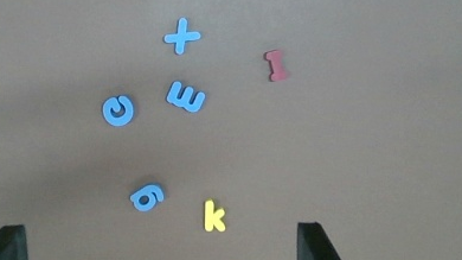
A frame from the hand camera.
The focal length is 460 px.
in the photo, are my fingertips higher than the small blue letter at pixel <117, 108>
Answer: no
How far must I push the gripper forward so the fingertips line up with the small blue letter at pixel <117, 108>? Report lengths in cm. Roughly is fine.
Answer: 32 cm
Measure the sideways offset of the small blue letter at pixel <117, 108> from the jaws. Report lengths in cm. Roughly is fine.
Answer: left: 7 cm
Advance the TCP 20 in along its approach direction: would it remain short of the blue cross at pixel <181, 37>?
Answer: no
